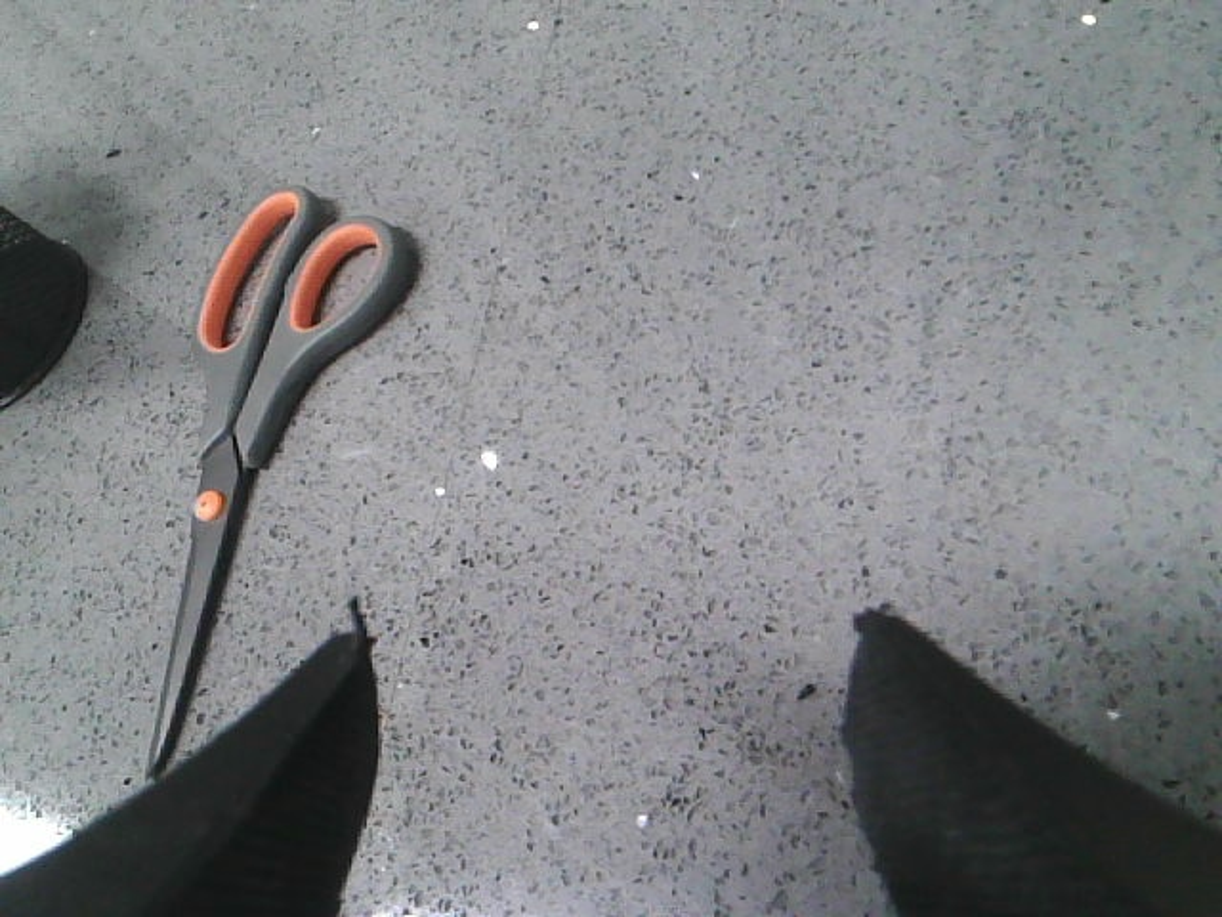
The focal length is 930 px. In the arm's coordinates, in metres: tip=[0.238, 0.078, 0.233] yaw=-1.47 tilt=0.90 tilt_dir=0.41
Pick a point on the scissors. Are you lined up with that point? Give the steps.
Scissors: at (260, 371)
Where the gripper would land if lowered vertically: (811, 796)
Gap right in the picture ≈ -0.162 m
Gap up in the picture ≈ 0.141 m
Picture right, in the arm's axes = (cos(yaw), sin(yaw)) = (cos(-1.47), sin(-1.47)) = (0.101, -0.995)
Picture up, in the arm's axes = (-sin(yaw), cos(yaw)) = (0.995, 0.101)
Move = gap right × picture right + gap up × picture up = -0.162 × (0.101, -0.995) + 0.141 × (0.995, 0.101) = (0.124, 0.175) m
Goal = tip + move = (0.238, 0.078) + (0.124, 0.175) = (0.362, 0.253) m
Length of the move = √(0.124² + 0.175²) = 0.214 m
Lined up (within 0.02 m)? 0.214 ≥ 0.02, so no
